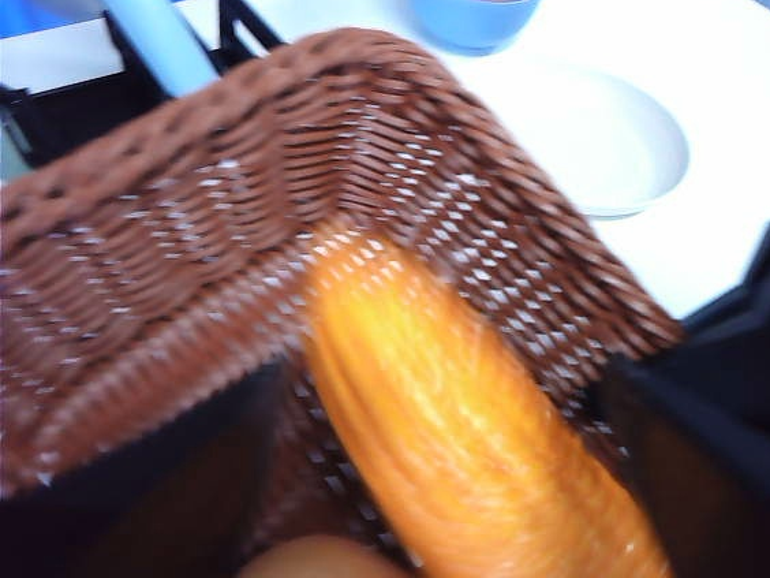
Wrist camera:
Input: How far to the left or right of where the gripper is pointing is the long orange corn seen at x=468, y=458?
Output: 0.7 cm to the right
Input: Tell me the along-axis distance from the gripper's tips to the long orange corn.
(1) 3.2 cm (2) 5.3 cm
Output: 2
Input: Quick one: in the hand's frame, is the long orange corn up or down from the tool line, and how far?
(1) 6.4 cm down (2) 6.4 cm up
Output: 1
